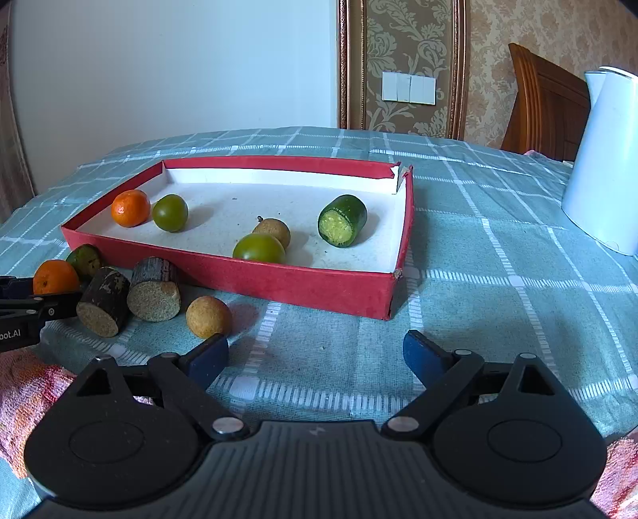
Input: If I put my fingers on the right side of the green tomato at (x=169, y=209), from the camera's view, are they between the green tomato at (x=169, y=209) and the cut cucumber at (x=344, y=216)?
Output: yes
Input: Which half of the photo should I crop off to keep the green tomato at (x=169, y=209), right or left?
Output: right
